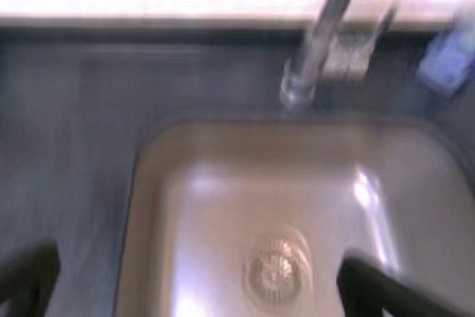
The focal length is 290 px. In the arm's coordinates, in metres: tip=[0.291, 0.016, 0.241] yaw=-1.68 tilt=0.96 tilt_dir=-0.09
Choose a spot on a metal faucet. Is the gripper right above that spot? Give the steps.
Metal faucet: at (315, 53)
Where the gripper would land: (204, 293)
Error right in the image ≈ 0.126 m
Error up in the image ≈ 0.254 m
Image right, in the arm's axes = (cos(yaw), sin(yaw)) = (cos(-1.68), sin(-1.68)) = (-0.109, -0.994)
Image up, in the arm's axes = (-sin(yaw), cos(yaw)) = (0.994, -0.109)
Move = error right * image right + error up * image up = 0.126 * (-0.109, -0.994) + 0.254 * (0.994, -0.109) = (0.239, -0.153) m
Goal = tip + move = (0.291, 0.016) + (0.239, -0.153) = (0.530, -0.137) m
Distance to move = sqrt(0.239^2 + (-0.153)^2) = 0.284 m
Lined up (within 0.02 m)? 0.284 >= 0.02, so no
